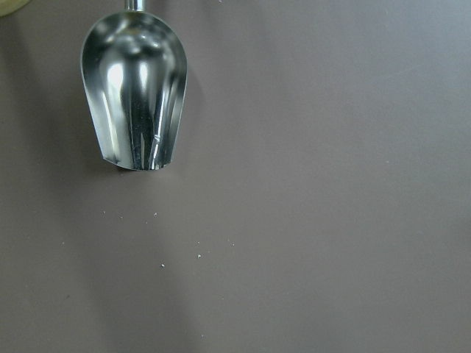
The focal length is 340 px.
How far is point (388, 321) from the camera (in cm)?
37.1
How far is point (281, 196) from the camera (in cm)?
36.1
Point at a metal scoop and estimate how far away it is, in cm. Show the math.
Location: (133, 54)
Edges: (84, 84), (185, 84)
Size in pixels = 185 - 84 = 101 px
Actual size ≈ 9.3 cm
Distance from the camera = focal length × actual size / size in pixels = 340 × 9.3 / 101 = 31.3 cm
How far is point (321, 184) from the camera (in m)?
0.36
